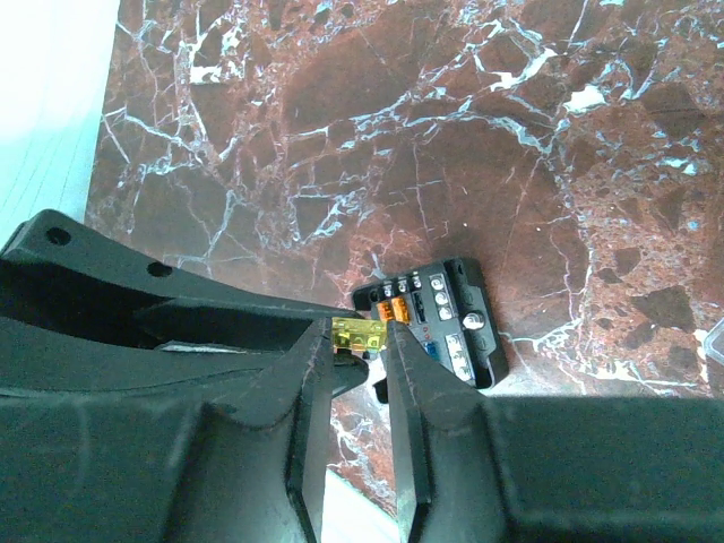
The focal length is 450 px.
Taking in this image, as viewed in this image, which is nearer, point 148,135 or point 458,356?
point 458,356

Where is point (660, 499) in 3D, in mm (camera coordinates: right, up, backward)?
(19, -15, -29)

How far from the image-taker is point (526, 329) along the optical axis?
11.08 inches

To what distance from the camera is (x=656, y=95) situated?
24.2cm

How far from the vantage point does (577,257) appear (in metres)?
0.265

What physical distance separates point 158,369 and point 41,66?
605 mm

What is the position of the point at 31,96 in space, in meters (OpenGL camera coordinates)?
(-0.422, 0.225, -0.555)

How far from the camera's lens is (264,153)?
16.19 inches

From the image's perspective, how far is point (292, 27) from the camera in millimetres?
390

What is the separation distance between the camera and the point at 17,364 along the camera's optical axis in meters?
0.123

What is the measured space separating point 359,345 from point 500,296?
6.79 inches

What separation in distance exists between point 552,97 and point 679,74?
0.064 m

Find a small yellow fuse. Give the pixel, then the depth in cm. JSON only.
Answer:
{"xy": [368, 333], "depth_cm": 14.4}

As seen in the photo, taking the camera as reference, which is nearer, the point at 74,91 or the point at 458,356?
the point at 458,356

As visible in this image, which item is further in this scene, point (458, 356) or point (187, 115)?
point (187, 115)

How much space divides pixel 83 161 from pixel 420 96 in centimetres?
52.6

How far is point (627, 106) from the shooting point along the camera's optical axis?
0.249 metres

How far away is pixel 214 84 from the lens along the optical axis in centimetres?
45.2
